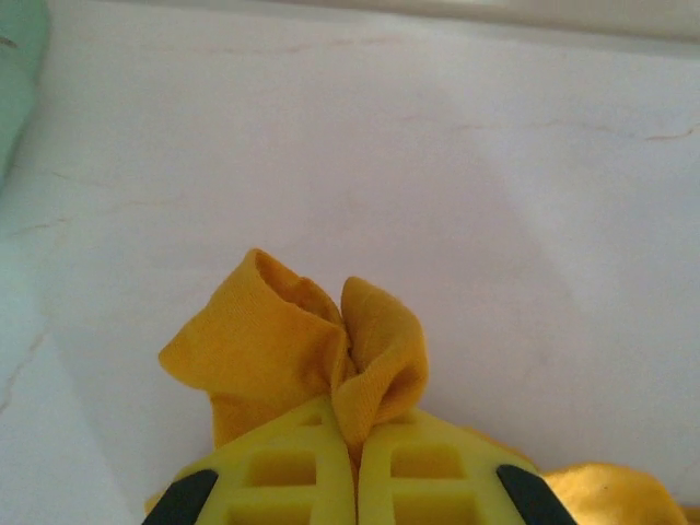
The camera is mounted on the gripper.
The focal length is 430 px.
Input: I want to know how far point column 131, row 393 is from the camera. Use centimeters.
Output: 24.3 centimeters.
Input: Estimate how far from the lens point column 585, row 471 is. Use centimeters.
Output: 25.4 centimeters.
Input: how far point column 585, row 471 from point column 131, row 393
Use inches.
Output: 10.6 inches.
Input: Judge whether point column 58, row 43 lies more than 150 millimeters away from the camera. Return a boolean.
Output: True
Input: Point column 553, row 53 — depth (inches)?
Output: 12.1 inches.
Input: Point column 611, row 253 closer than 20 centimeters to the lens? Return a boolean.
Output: False
